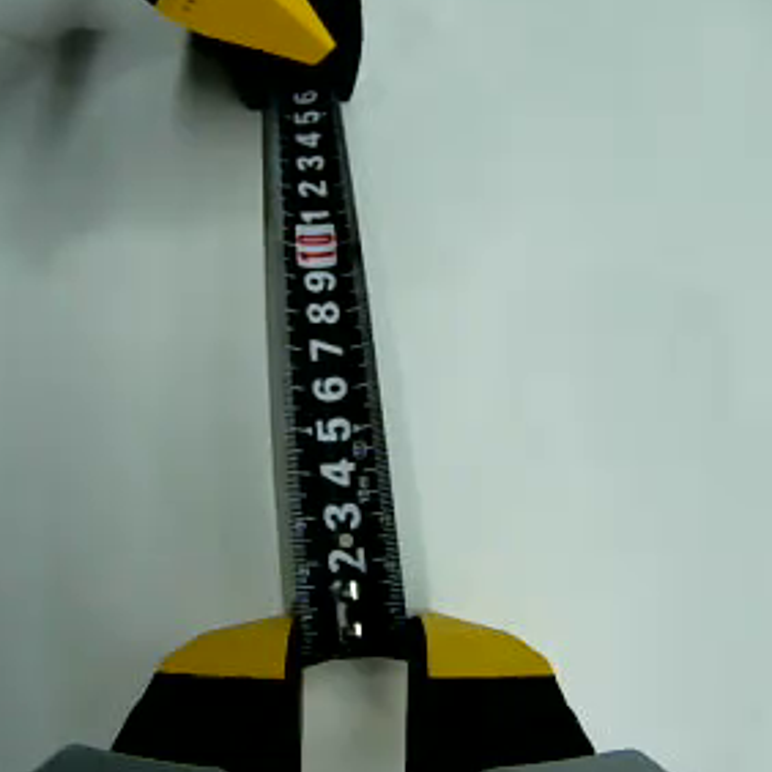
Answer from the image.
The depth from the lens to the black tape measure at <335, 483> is 11.8 centimeters.
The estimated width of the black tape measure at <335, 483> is 2.3 centimeters.
